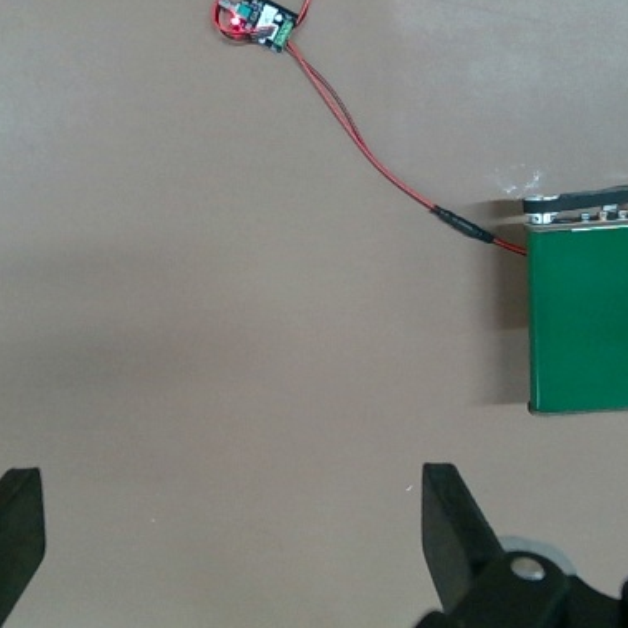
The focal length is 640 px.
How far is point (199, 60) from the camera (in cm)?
55.3
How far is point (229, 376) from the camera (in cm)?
59.7
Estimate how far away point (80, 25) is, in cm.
55.2
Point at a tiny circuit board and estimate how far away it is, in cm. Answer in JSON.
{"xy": [262, 15], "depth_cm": 53.7}
